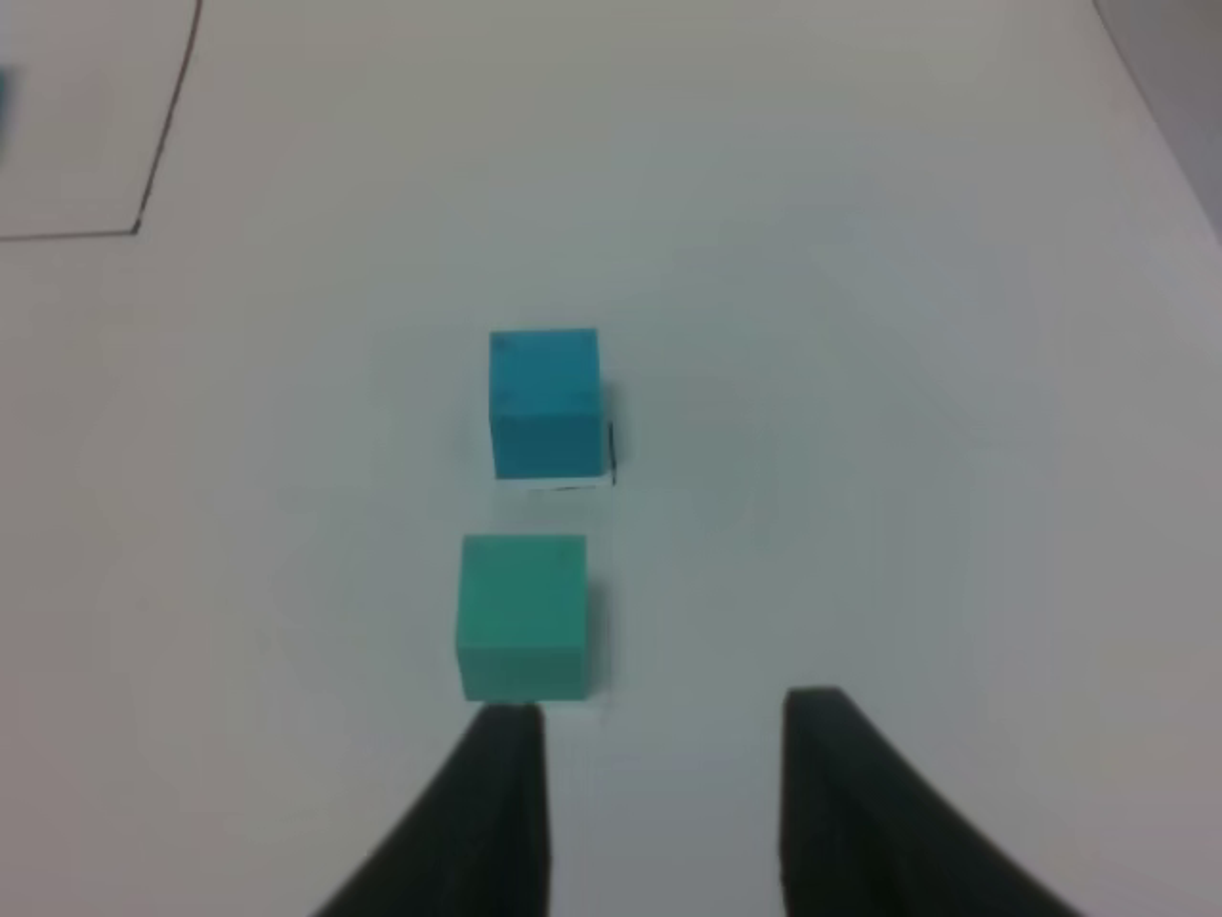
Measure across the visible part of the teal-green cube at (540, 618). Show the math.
Physical size ≈ 4.0 cm
Endpoints: (459, 618), (587, 618)
Size in the image = 587 - 459 = 128 px
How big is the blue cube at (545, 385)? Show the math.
Physical size ≈ 5.5 cm
Endpoints: (544, 330), (548, 477)
Size in the image = √((548 - 544)² + (477 - 330)²) = 147 px
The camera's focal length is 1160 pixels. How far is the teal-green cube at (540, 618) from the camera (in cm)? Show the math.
Depth = focal length · physical size / size in the image = 1160 · 4.0 / 128 = 36.2 cm
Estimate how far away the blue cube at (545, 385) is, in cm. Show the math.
Depth = focal length · physical size / size in the image = 1160 · 5.5 / 147 = 43.4 cm
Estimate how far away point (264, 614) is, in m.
0.403
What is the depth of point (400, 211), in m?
0.535
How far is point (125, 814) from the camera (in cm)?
35.9
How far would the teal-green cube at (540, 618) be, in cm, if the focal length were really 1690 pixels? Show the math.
Depth = focal length · physical size / size in the image = 1690 · 4.0 / 128 = 52.8 cm
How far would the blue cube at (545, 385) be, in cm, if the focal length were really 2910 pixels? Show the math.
Depth = focal length · physical size / size in the image = 2910 · 5.5 / 147 = 108.9 cm
